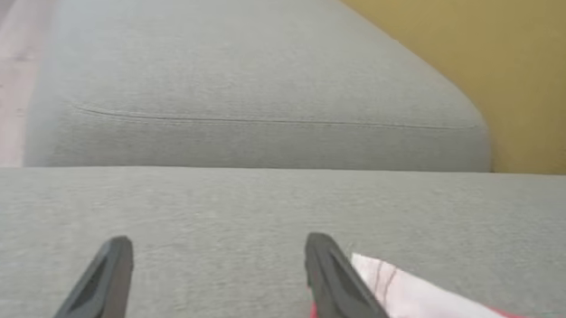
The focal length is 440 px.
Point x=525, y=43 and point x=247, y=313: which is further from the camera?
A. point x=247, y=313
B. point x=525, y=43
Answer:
B.
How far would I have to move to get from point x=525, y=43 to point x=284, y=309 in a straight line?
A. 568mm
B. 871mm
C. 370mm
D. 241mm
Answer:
A.
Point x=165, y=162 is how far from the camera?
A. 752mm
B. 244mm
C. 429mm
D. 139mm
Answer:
C.
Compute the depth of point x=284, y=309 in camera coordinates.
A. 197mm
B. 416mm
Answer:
A.
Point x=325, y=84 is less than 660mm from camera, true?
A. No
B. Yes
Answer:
B.
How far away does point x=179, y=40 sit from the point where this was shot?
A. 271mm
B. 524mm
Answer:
B.
